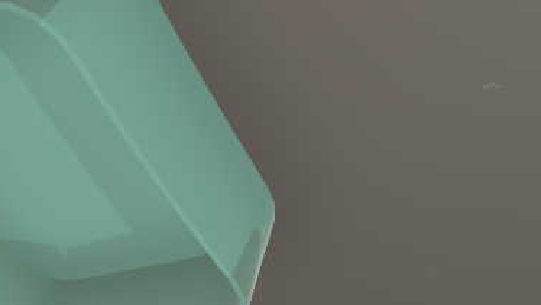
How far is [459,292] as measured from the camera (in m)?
0.242

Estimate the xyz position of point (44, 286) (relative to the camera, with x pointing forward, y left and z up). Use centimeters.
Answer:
(29.5, 12.2, -7.0)

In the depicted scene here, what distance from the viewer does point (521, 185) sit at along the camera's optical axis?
0.658 feet

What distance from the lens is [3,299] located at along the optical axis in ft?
0.916

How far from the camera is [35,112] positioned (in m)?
0.229

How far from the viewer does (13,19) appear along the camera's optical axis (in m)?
0.204

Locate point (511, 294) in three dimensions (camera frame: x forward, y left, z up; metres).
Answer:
(0.236, -0.103, -0.062)

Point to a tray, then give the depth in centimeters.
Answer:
[57, 171], 24.7 centimeters

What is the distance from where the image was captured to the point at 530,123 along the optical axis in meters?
0.184

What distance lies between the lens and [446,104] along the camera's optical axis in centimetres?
18.8

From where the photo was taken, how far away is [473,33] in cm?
17.0

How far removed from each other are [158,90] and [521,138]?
12.1 centimetres
